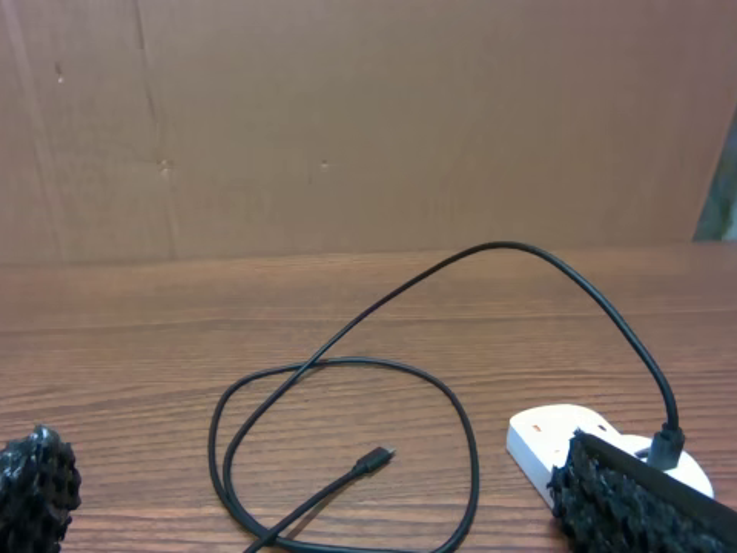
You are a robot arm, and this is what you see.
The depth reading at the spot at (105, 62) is 52 cm.
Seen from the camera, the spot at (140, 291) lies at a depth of 54 cm.
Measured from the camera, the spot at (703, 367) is 43 cm away.
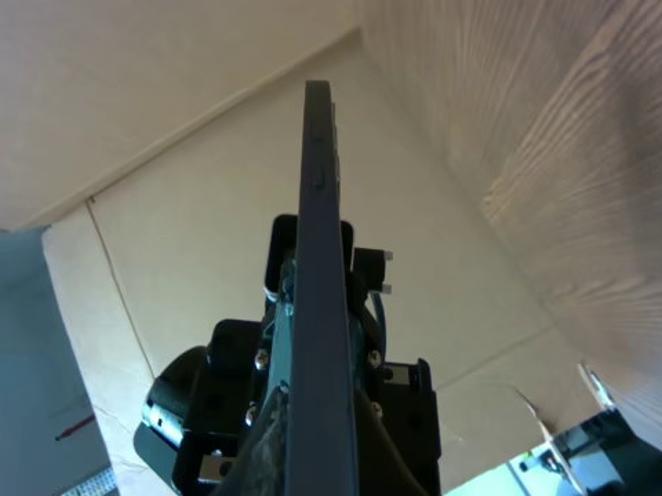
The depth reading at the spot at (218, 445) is 18 cm.
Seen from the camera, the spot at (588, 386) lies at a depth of 70 cm.
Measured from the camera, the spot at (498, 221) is 68 cm away.
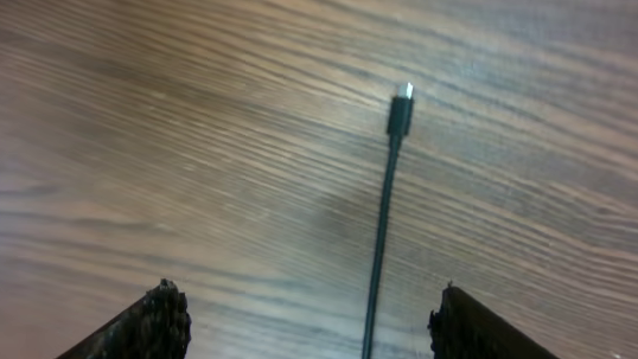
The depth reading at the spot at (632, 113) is 18 cm.
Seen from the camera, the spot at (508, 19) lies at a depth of 19 cm.
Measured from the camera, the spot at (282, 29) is 21 cm away.
